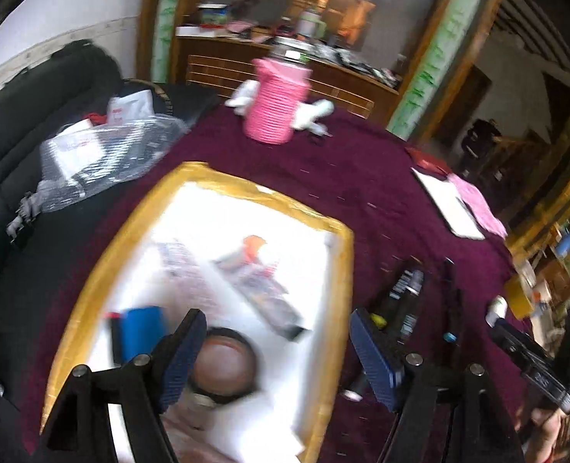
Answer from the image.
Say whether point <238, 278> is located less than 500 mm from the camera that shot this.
yes
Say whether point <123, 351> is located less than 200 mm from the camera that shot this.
yes
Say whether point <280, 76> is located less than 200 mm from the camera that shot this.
no
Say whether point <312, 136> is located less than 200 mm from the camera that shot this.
no
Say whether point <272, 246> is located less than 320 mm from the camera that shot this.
yes
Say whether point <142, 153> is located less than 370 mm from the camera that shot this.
no
